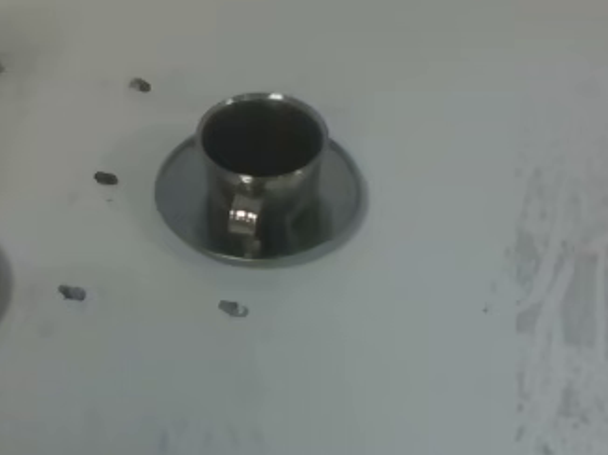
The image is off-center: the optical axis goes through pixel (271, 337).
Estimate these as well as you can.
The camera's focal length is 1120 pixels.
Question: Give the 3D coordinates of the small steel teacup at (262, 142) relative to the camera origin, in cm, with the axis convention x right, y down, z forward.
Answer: (-0.5, -8.7, 50.0)

